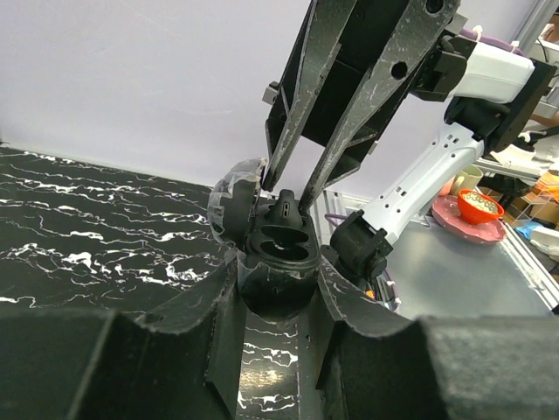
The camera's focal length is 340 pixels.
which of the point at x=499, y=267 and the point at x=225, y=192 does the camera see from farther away The point at x=499, y=267 is farther.
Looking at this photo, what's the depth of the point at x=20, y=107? Estimated at 715 mm.
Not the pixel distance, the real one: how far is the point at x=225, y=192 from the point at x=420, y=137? Close to 790 mm.
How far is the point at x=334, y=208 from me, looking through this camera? The depth is 807 mm.
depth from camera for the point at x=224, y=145 It's roughly 780 mm from the lens.
